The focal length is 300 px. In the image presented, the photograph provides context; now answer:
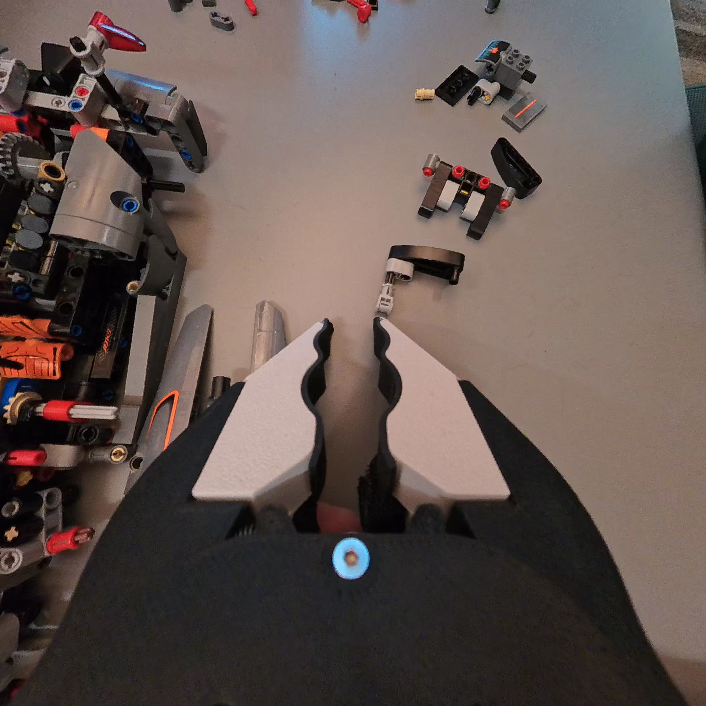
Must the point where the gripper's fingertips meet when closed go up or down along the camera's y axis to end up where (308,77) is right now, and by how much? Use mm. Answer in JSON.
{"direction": "up", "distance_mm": 165}

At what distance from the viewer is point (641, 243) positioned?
18.8cm

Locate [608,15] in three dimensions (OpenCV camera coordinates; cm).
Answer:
(20.5, -27.1, 23.7)

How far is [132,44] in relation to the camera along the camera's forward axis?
0.124m

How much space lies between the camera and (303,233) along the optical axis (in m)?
0.167

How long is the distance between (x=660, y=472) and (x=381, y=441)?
0.177 m

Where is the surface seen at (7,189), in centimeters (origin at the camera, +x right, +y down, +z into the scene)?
(-14.1, -6.7, 12.1)

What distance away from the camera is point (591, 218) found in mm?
189

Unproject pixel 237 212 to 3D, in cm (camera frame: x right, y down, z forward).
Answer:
(-6.5, -7.9, 16.6)

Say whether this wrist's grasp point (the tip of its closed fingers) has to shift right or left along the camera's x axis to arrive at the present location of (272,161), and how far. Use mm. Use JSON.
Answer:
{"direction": "left", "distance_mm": 48}

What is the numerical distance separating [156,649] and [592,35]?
1.326 feet

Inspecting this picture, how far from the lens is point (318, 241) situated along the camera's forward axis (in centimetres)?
16.7

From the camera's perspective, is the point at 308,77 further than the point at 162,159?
Yes

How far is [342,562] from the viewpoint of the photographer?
0.051 meters

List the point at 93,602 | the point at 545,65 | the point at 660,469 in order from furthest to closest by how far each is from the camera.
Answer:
the point at 545,65 → the point at 660,469 → the point at 93,602

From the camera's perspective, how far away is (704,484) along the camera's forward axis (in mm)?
155

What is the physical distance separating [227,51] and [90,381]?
21.9 cm

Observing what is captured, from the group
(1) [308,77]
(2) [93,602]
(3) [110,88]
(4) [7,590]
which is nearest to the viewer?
(2) [93,602]

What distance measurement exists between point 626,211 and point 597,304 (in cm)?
7.5

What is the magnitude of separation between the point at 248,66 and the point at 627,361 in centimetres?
29.3

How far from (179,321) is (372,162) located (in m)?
0.146

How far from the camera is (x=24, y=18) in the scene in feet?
0.595

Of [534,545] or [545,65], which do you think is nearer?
[534,545]

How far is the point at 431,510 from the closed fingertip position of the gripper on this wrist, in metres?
0.105

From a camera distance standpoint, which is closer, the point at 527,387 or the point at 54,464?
the point at 54,464

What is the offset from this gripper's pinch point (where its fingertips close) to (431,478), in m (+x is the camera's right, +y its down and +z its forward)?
(0.017, 0.043, -0.086)

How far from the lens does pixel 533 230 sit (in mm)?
183
